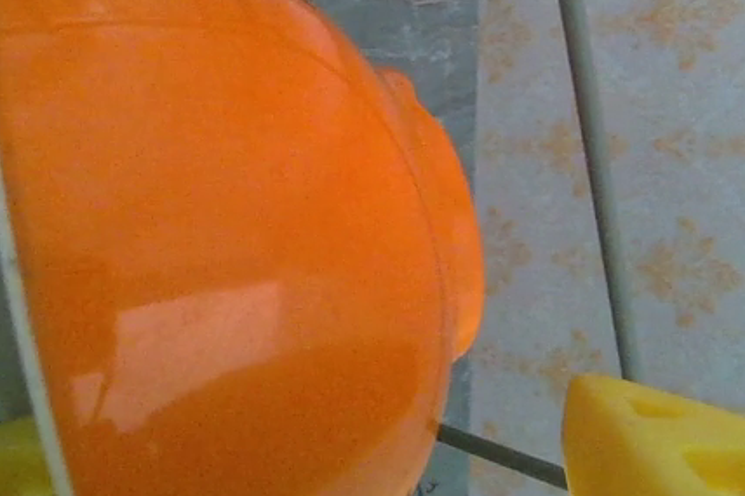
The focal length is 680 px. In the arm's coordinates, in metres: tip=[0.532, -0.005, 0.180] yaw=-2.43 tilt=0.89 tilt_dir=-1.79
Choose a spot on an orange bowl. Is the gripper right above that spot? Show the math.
Orange bowl: at (235, 221)
Where the gripper would land: (10, 277)
Error right in the image: about -0.031 m (measured parallel to the ground, though from here the point appears right of the landing spot)
Error up in the image: about 0.027 m
Image right, in the arm's axes = (cos(yaw), sin(yaw)) = (cos(-2.43), sin(-2.43)) = (-0.757, -0.653)
Image up, in the arm's axes = (-sin(yaw), cos(yaw)) = (0.653, -0.757)
Move = error right * image right + error up * image up = -0.031 * (-0.757, -0.653) + 0.027 * (0.653, -0.757) = (0.041, 0.000) m
New position = tip + move = (0.532, -0.005) + (0.041, 0.000) = (0.573, -0.005) m
Distance to move = sqrt(0.041^2 + 0.000^2) = 0.041 m
Lined up (within 0.02 m)? 0.041 >= 0.02, so no
